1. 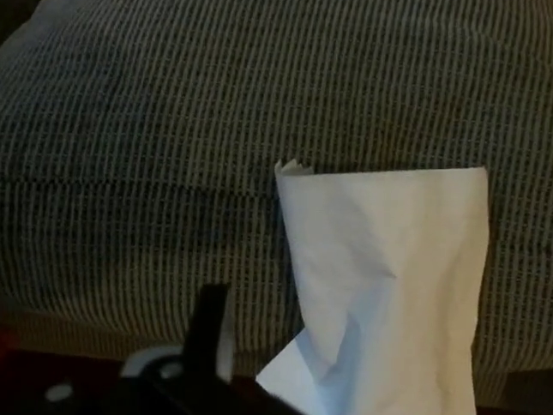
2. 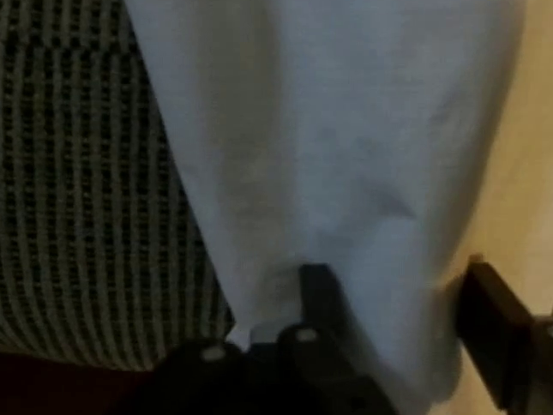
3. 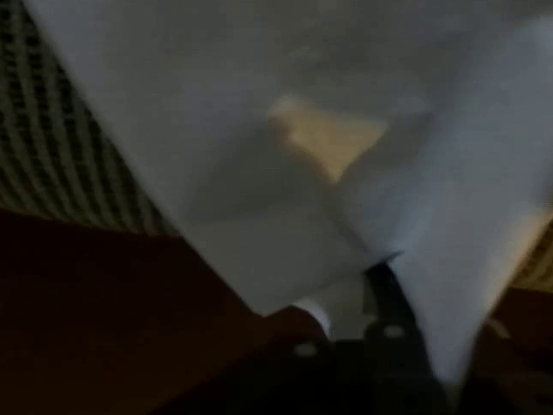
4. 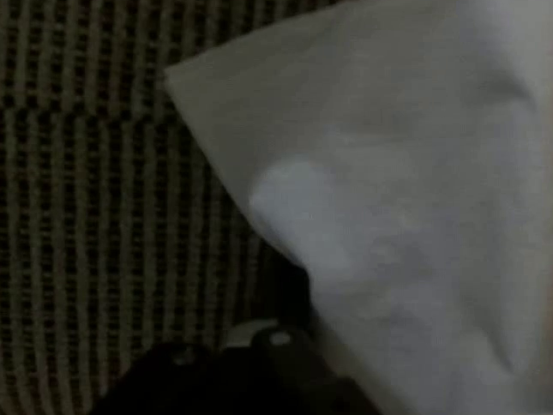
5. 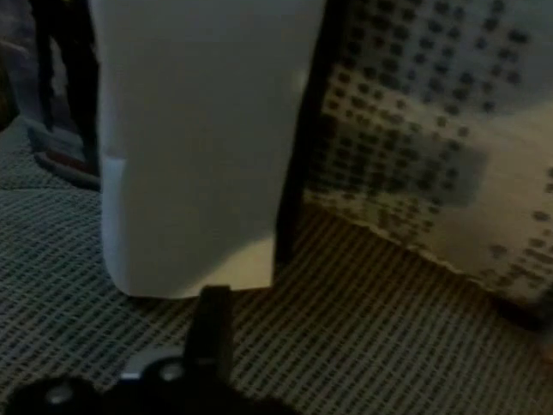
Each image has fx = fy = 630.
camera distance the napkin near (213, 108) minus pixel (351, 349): -5.7 cm
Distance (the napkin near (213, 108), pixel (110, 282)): 10.8 cm
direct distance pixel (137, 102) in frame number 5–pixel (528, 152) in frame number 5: 14.4 cm
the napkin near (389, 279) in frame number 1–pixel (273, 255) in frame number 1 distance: 7.9 cm
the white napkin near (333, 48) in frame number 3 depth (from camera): 12.0 cm
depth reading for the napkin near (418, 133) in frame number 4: 12.4 cm
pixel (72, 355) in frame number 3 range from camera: 40.9 cm
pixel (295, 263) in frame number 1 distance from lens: 34.9 cm
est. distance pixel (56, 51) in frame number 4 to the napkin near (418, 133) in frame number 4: 7.7 cm
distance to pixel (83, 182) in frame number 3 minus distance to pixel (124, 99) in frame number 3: 2.8 cm
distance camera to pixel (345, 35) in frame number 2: 15.1 cm
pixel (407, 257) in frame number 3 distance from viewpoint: 13.0 cm
